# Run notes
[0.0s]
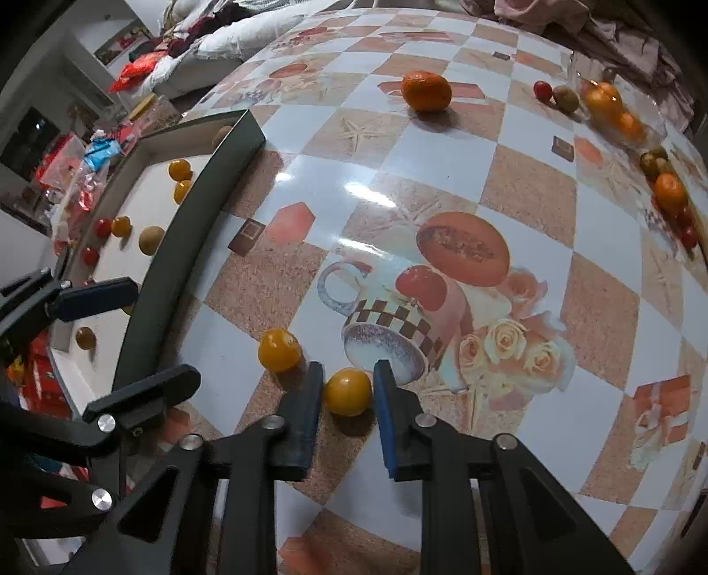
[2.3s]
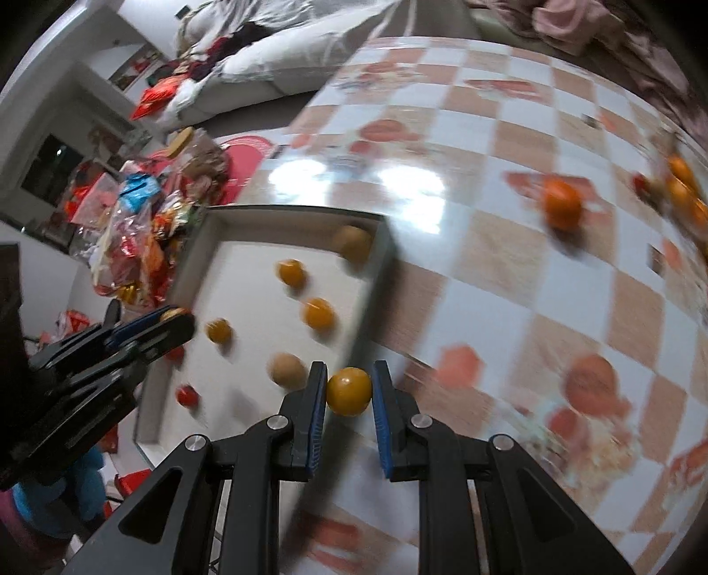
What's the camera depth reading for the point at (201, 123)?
Approx. 1717 millimeters.

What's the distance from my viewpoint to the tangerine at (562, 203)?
Approx. 136 millimeters.

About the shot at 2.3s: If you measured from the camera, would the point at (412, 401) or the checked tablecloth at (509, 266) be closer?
The point at (412, 401).

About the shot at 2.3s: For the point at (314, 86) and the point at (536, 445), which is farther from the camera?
The point at (314, 86).

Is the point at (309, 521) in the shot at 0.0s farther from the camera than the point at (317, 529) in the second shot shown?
No.

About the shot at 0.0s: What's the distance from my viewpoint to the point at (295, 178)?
Approx. 172 millimeters.

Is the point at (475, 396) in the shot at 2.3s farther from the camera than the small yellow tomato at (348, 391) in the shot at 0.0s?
Yes.

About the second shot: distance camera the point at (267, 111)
Approx. 1359 millimeters.

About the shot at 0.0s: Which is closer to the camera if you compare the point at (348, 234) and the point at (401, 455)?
The point at (401, 455).

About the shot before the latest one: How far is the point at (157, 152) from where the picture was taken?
Approx. 241 millimeters.

